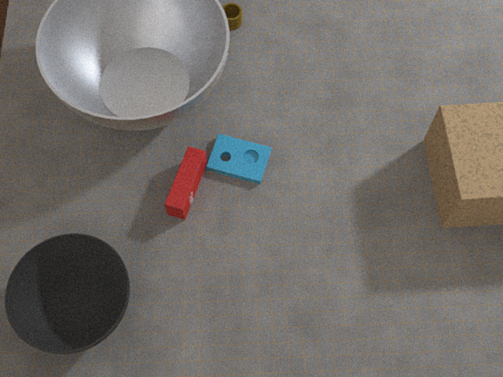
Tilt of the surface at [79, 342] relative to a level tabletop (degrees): 52 degrees
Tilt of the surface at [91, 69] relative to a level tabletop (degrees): 48 degrees
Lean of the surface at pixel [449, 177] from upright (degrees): 0 degrees
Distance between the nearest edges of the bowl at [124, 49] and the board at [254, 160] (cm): 5 cm
